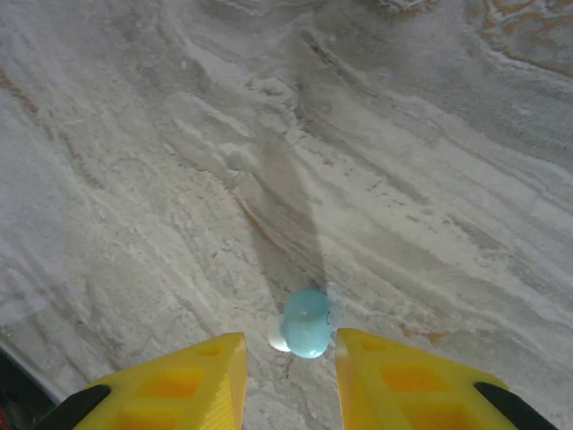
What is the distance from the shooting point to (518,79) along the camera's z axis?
0.07 metres

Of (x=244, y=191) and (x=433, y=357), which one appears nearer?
(x=433, y=357)

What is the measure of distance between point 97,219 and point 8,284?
13.6 cm

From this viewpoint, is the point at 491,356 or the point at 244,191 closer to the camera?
the point at 491,356

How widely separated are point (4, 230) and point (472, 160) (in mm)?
266

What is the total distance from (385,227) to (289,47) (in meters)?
0.06

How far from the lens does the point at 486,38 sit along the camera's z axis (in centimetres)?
7.5

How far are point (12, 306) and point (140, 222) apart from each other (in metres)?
0.17

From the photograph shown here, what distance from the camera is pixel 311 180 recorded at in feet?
0.34

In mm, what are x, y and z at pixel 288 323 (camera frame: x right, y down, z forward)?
(0, 33, 106)

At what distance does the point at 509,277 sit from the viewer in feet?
0.28

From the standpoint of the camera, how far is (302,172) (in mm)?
106

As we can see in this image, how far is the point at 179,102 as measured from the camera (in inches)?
4.81

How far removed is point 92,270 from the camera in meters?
0.18

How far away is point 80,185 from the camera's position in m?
0.17

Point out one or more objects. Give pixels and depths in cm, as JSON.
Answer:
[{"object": "teal earbud", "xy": [307, 322], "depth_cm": 10.3}]

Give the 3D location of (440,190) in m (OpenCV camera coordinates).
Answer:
(0.039, -0.006, 0.088)

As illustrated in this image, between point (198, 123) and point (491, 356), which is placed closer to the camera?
point (491, 356)
